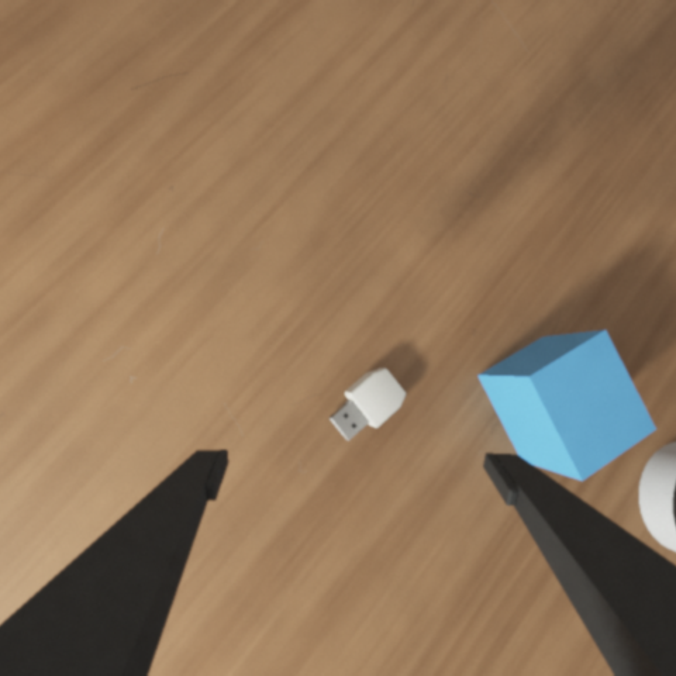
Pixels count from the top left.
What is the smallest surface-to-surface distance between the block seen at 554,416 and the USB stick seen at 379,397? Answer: 39 millimetres
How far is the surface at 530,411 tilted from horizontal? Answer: 90 deg
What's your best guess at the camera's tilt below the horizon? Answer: 75 deg
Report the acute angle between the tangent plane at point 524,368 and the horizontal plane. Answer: 90 deg
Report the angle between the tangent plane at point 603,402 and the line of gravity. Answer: 90 deg
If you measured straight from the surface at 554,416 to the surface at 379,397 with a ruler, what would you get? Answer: 65 millimetres
